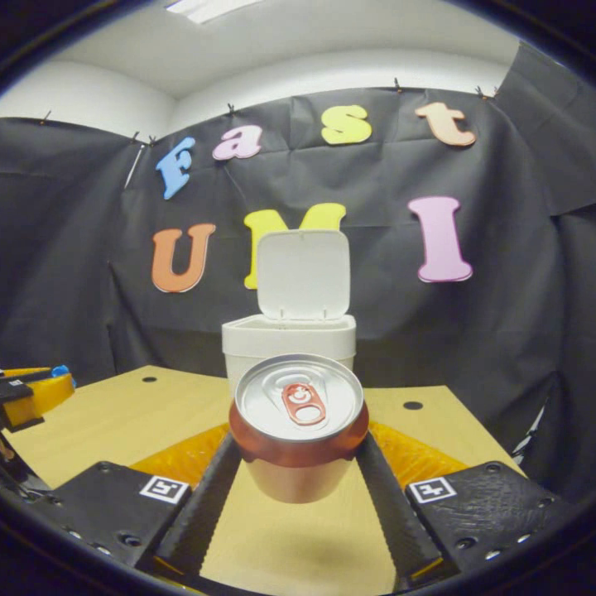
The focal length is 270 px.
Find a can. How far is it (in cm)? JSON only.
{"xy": [296, 410], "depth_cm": 10.1}
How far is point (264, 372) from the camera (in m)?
0.116
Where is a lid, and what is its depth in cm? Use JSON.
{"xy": [304, 255], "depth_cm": 51.2}
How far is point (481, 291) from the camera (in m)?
0.646
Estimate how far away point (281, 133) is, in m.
0.854
